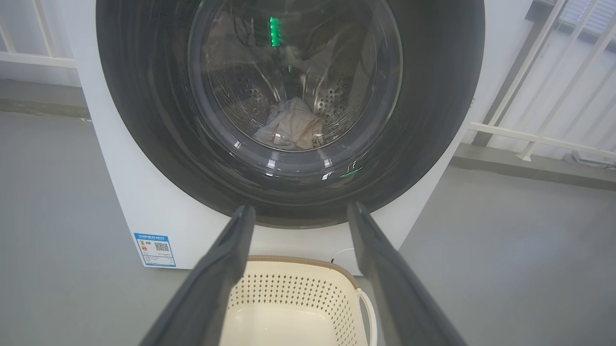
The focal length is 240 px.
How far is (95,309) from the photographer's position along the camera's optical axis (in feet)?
1.398

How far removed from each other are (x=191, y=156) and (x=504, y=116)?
1.532m

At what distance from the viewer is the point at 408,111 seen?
0.326 metres

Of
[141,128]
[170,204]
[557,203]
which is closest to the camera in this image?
[141,128]

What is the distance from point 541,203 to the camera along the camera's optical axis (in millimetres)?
1048

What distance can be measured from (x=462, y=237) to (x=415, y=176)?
1.973 feet

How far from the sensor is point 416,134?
0.334 meters

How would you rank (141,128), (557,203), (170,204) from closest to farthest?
1. (141,128)
2. (170,204)
3. (557,203)

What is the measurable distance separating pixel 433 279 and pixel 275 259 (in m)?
0.444

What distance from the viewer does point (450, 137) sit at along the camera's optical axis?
326 millimetres

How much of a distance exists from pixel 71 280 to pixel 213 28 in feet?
1.891

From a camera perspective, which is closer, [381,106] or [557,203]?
[381,106]

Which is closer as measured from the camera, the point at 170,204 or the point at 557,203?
the point at 170,204

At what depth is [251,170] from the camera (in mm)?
381

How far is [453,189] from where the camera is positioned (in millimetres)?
1086

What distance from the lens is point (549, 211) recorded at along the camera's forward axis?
100.8 centimetres

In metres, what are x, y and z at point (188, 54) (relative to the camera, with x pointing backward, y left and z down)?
(-0.294, 0.150, -0.145)

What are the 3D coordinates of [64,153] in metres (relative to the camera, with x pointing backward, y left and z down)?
(-0.717, 0.774, -0.051)

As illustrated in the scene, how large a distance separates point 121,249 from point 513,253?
114.7 centimetres

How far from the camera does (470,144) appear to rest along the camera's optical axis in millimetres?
1383

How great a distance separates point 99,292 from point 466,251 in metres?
0.959

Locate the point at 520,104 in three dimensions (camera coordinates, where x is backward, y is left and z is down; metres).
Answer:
(-1.171, -1.103, -0.336)

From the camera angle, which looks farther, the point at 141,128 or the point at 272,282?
the point at 272,282
